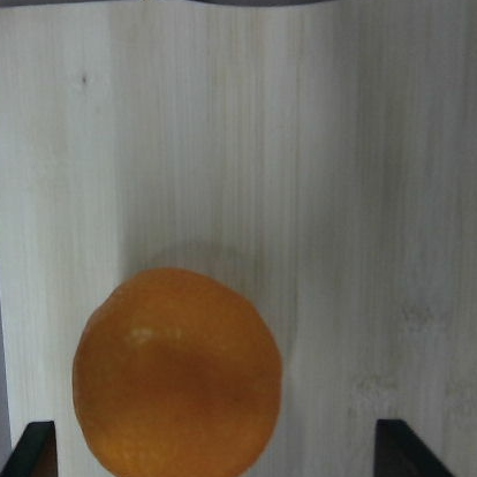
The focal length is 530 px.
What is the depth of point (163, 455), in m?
0.162
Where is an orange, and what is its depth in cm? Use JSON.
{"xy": [179, 363], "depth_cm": 16.2}
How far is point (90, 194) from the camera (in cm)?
21.9
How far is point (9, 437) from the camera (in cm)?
25.5
